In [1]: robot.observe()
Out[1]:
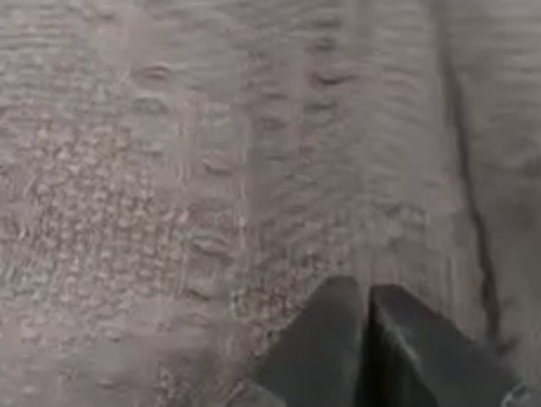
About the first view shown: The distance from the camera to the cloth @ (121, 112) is 4.6 inches.
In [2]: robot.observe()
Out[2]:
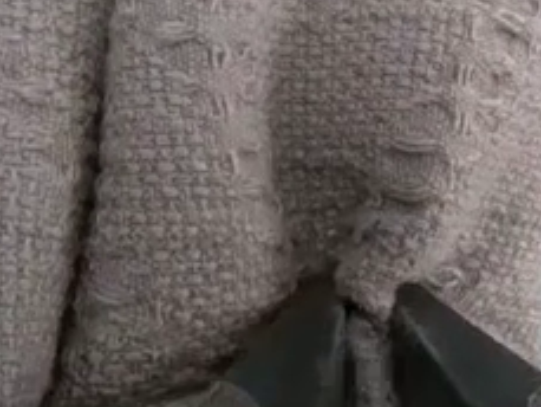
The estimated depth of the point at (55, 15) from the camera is 4.1 inches.
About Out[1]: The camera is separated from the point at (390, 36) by 5.0 inches.
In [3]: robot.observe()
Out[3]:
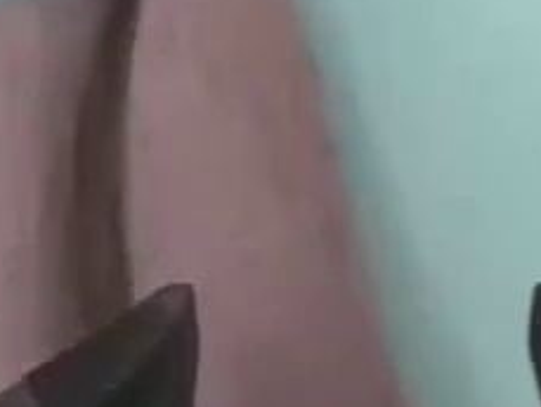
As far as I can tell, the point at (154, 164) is 7.4 inches from the camera.
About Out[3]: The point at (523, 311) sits 7.4 inches from the camera.
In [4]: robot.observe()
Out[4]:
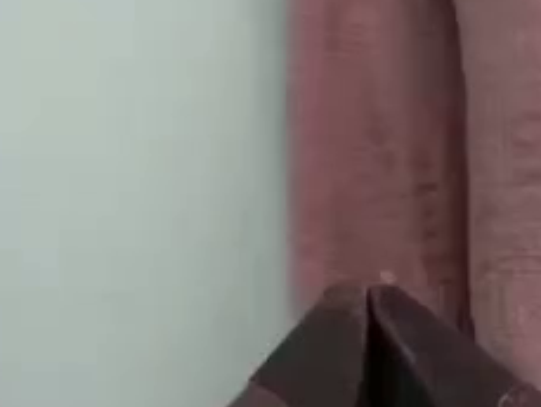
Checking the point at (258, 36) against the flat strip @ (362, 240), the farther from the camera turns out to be the point at (258, 36).
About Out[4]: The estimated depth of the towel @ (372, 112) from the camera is 7.0 inches.
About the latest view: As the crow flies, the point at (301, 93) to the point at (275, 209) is 1.2 inches.
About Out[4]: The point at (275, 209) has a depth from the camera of 7.0 inches.
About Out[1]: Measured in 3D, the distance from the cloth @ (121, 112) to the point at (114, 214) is 0.7 inches.
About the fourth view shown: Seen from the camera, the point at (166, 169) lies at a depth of 7.0 inches.
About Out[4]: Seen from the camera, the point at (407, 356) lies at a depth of 3.2 inches.
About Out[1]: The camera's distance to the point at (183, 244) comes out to 4.4 inches.
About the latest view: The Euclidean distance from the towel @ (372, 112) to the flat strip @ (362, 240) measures 1.2 inches.
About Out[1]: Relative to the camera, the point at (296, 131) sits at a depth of 4.7 inches.
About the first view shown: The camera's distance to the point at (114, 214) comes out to 4.4 inches.
